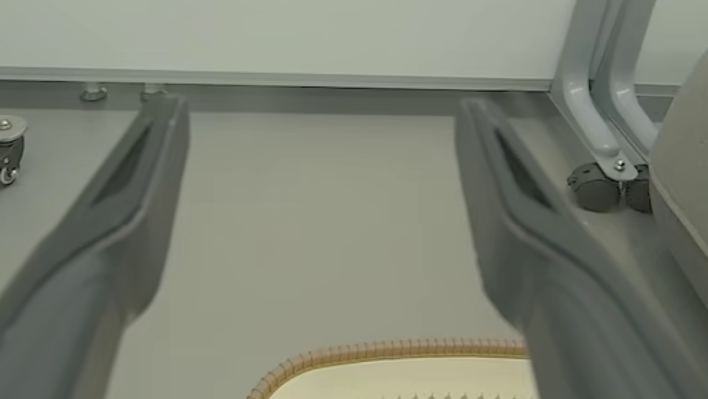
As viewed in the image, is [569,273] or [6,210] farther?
[6,210]

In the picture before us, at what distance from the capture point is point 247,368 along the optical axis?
0.658 metres

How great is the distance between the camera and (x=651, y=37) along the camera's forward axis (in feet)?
3.109

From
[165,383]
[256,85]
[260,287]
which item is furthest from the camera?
[256,85]

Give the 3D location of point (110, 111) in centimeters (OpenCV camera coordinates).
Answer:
(-34.3, -12.2, 92.0)

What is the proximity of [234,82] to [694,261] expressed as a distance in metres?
0.575

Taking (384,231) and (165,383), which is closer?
(165,383)

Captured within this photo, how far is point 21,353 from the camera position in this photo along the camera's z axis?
67 millimetres

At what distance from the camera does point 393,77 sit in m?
0.932

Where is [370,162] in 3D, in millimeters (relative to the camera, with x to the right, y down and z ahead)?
(22, -50, 903)

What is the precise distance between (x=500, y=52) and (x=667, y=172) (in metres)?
0.290

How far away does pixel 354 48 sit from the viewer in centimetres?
89.2

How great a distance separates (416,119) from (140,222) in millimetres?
920

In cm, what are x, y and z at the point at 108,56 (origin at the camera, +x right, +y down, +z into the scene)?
(-32.2, -18.5, 84.8)

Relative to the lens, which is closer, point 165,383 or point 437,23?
point 165,383

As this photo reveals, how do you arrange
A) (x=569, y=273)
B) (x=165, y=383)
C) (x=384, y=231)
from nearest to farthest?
(x=569, y=273), (x=165, y=383), (x=384, y=231)

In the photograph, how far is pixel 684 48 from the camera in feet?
3.163

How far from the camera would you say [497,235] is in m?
0.090

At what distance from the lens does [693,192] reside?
68.9 cm

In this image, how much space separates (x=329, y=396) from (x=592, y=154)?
520mm

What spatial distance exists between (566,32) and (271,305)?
1.793 feet

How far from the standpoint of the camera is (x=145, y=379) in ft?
2.090

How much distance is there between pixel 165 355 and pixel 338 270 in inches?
8.03
